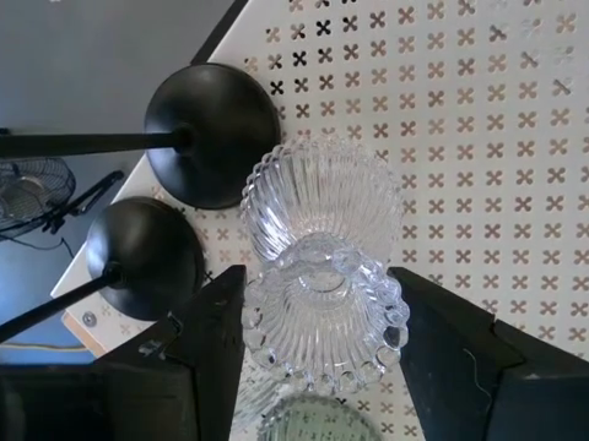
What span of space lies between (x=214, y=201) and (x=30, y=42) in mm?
1631

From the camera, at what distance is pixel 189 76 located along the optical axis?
176 millimetres

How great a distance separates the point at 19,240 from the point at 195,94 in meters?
1.775

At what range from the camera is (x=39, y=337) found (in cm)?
164.8

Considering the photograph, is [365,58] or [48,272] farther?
[48,272]

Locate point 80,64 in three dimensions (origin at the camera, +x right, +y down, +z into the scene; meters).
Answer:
(-0.742, -0.542, 1.349)

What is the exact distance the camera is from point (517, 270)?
0.168 metres

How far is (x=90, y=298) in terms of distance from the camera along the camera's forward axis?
0.753ft

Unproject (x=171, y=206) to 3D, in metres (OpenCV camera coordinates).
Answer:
(-0.063, -0.007, 0.202)

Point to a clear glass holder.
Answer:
(324,321)

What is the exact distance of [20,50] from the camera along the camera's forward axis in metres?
1.398

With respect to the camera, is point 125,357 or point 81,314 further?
point 81,314

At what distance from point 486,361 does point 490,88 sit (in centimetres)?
12.9

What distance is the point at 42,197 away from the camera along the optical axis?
3.870 feet

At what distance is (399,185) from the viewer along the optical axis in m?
0.174

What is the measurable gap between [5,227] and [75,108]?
513 mm

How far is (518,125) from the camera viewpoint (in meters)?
0.158

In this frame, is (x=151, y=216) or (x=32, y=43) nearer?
(x=151, y=216)
